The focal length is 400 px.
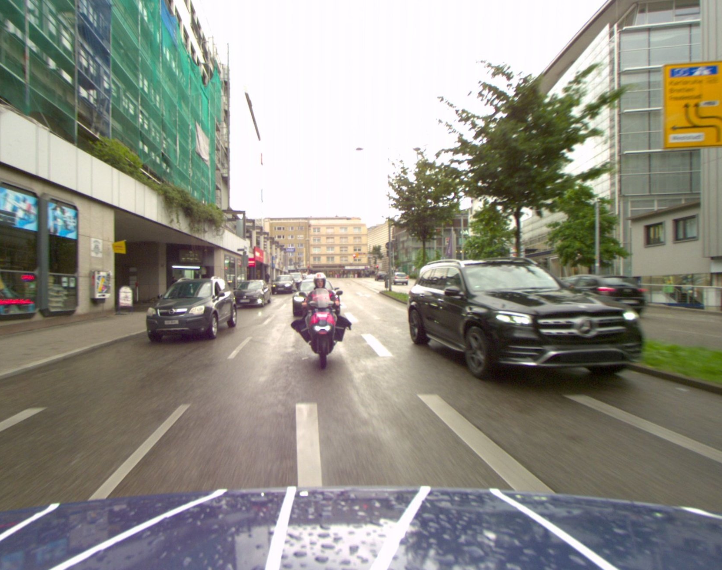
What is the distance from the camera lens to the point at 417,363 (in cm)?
789

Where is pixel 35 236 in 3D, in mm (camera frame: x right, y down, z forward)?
(-9774, -1467, 10339)

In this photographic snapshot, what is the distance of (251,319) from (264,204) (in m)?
59.1

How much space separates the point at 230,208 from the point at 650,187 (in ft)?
123

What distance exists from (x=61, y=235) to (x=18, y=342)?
403 cm

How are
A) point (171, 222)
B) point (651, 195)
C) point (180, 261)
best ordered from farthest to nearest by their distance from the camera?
point (651, 195)
point (180, 261)
point (171, 222)

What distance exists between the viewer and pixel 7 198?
9.30 metres

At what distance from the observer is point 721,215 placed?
2840 centimetres

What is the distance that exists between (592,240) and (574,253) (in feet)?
4.03

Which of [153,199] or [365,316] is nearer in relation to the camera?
[365,316]

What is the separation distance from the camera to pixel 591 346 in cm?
545

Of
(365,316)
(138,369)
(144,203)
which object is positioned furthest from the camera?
(144,203)

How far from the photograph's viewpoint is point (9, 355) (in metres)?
7.80

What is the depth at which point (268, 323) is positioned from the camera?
14496 mm

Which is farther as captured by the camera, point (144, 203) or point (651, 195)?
point (651, 195)

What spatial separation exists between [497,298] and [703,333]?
8524 millimetres

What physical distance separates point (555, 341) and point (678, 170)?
136ft

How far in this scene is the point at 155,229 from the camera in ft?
66.8

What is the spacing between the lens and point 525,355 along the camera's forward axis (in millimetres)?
5584

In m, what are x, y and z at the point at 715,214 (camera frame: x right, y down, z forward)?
(21.21, -4.30, 28.77)

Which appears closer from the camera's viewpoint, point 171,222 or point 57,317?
point 57,317

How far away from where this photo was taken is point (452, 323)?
22.9 feet

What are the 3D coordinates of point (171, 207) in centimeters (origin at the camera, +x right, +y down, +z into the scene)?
(-1018, -414, 1953)
